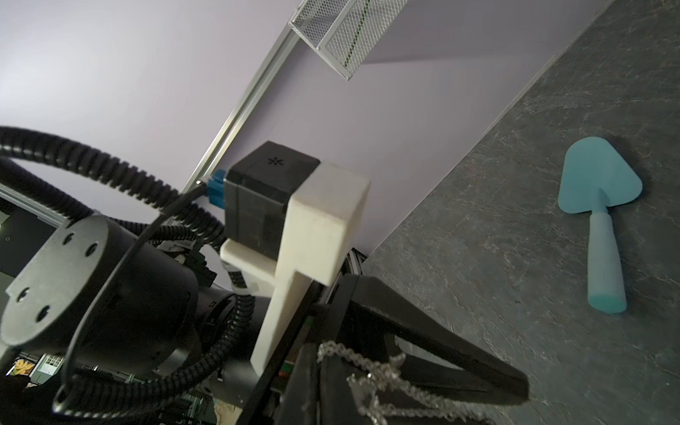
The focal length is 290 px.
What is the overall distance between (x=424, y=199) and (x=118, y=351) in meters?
0.55

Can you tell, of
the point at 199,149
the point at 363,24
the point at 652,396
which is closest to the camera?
the point at 652,396

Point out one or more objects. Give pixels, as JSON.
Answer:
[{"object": "necklace", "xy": [376, 373]}]

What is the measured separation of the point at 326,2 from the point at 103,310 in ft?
1.58

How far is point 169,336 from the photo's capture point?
142 millimetres

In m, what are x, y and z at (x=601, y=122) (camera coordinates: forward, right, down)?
(0.402, 0.335, -0.109)

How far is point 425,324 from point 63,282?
0.531ft

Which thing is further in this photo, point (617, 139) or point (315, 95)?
point (315, 95)

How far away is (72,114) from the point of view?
48.7 cm

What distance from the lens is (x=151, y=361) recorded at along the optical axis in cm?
13.6

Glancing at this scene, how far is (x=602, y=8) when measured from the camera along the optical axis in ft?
1.76

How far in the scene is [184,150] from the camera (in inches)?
21.52

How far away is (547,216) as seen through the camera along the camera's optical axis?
0.40 metres

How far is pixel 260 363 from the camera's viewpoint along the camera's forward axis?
0.13 metres

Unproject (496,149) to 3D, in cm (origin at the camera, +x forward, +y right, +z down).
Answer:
(52.0, 26.4, -10.1)

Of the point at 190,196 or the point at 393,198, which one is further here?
the point at 393,198

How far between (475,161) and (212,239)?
0.53 meters

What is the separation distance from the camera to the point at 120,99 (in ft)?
1.60
